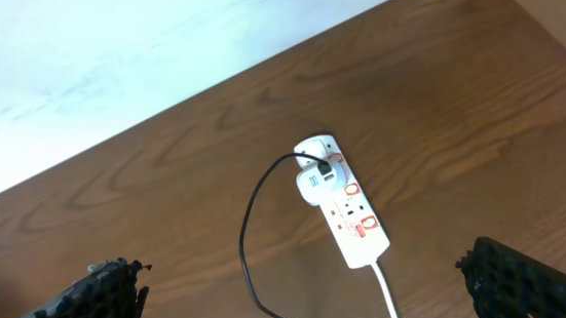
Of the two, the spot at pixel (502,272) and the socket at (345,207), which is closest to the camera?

the spot at pixel (502,272)

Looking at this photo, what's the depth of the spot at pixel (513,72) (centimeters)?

51.4 cm

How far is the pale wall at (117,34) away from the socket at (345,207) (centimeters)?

42.7 cm

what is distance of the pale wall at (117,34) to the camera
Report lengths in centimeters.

49.8 cm

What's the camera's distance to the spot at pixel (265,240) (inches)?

20.5 in

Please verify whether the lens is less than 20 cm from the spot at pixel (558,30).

no

